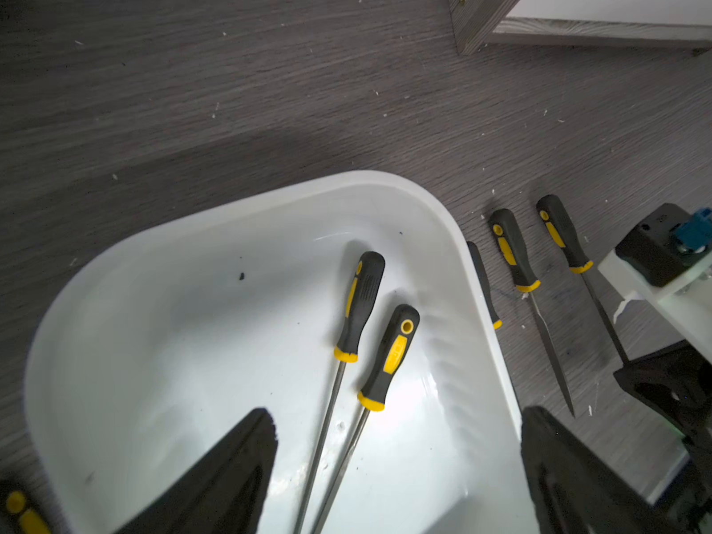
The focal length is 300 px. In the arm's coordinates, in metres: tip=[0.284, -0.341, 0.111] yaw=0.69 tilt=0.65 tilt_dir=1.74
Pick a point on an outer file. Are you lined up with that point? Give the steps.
Outer file: pixel (389, 358)
Spot straight below the gripper: (342, 364)
Offset right in the picture ~ 0.028 m
Offset up in the picture ~ 0.002 m
Picture right, in the arm's axes = (cos(yaw), sin(yaw)) = (cos(0.69), sin(0.69)) = (0.771, 0.637)
Picture up, in the arm's axes = (-sin(yaw), cos(yaw)) = (-0.637, 0.771)
Move = offset right * picture right + offset up * picture up = 0.028 * (0.771, 0.637) + 0.002 * (-0.637, 0.771) = (0.020, 0.019) m
New position = tip + move = (0.284, -0.341) + (0.020, 0.019) = (0.304, -0.322) m
Distance to move = sqrt(0.020**2 + 0.019**2) = 0.028 m
Lined up (within 0.02 m)? 0.028 >= 0.02, so no
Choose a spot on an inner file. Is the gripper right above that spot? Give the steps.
Inner file: pixel (358, 307)
Spot straight below the gripper: (342, 364)
Offset right in the picture ~ 0.007 m
Offset up in the picture ~ 0.031 m
Picture right, in the arm's axes = (cos(yaw), sin(yaw)) = (cos(0.69), sin(0.69)) = (0.771, 0.637)
Picture up, in the arm's axes = (-sin(yaw), cos(yaw)) = (-0.637, 0.771)
Move = offset right * picture right + offset up * picture up = 0.007 * (0.771, 0.637) + 0.031 * (-0.637, 0.771) = (-0.014, 0.028) m
New position = tip + move = (0.284, -0.341) + (-0.014, 0.028) = (0.270, -0.313) m
Distance to move = sqrt((-0.014)**2 + 0.028**2) = 0.031 m
Lined up (within 0.02 m)? 0.031 >= 0.02, so no
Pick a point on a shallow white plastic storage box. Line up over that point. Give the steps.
Shallow white plastic storage box: pixel (363, 178)
Spot straight below the gripper: (342, 364)
Offset right in the picture ~ -0.003 m
Offset up in the picture ~ 0.083 m
Picture right, in the arm's axes = (cos(yaw), sin(yaw)) = (cos(0.69), sin(0.69)) = (0.771, 0.637)
Picture up, in the arm's axes = (-sin(yaw), cos(yaw)) = (-0.637, 0.771)
Move = offset right * picture right + offset up * picture up = -0.003 * (0.771, 0.637) + 0.083 * (-0.637, 0.771) = (-0.055, 0.062) m
New position = tip + move = (0.284, -0.341) + (-0.055, 0.062) = (0.229, -0.279) m
Distance to move = sqrt((-0.055)**2 + 0.062**2) = 0.083 m
Lined up before the move (within 0.02 m)? 0.083 >= 0.02, so no
